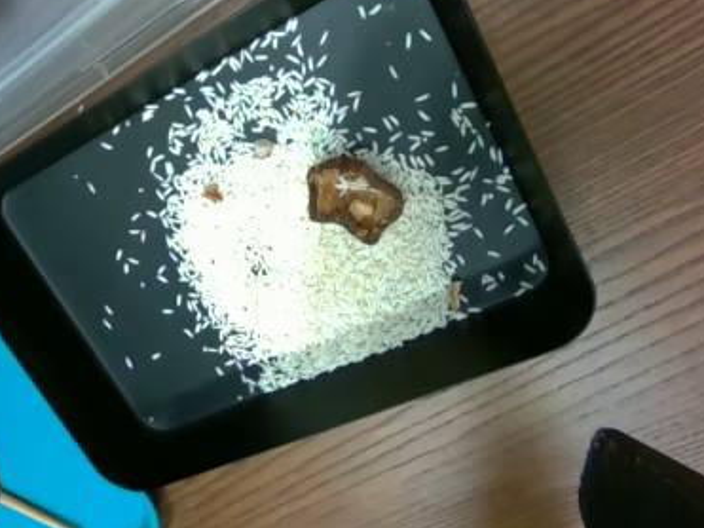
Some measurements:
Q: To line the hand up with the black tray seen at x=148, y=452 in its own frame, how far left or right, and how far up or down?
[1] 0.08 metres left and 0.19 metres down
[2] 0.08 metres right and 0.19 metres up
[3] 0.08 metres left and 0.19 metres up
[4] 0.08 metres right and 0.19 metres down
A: 1
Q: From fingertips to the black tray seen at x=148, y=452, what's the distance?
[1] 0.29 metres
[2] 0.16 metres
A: 1
